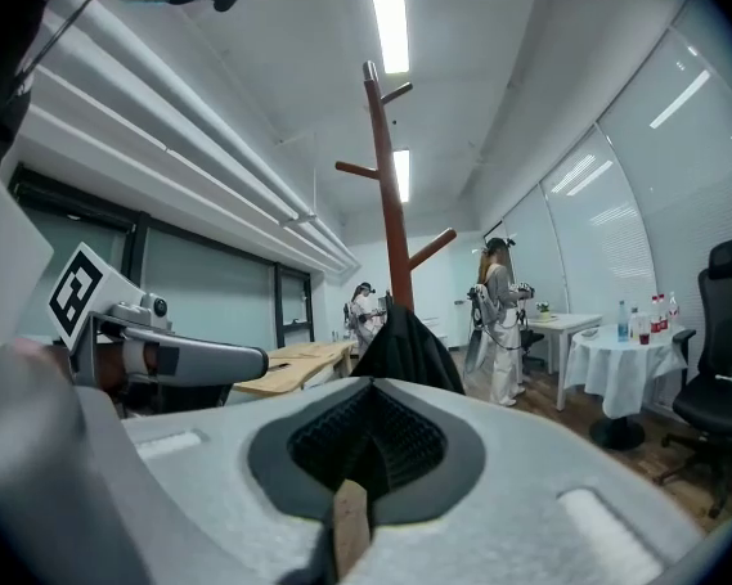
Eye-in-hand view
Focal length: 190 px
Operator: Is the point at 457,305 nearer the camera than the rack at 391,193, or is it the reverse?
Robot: The rack at 391,193 is nearer the lens.
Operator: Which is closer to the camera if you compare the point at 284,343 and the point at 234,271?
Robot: The point at 234,271 is closer to the camera.
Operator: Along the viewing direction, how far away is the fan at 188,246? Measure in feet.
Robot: I can't answer that: there isn't a fan in the photo.
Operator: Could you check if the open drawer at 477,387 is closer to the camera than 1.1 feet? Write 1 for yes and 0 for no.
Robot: I can't tell, because I don't see any open drawer.
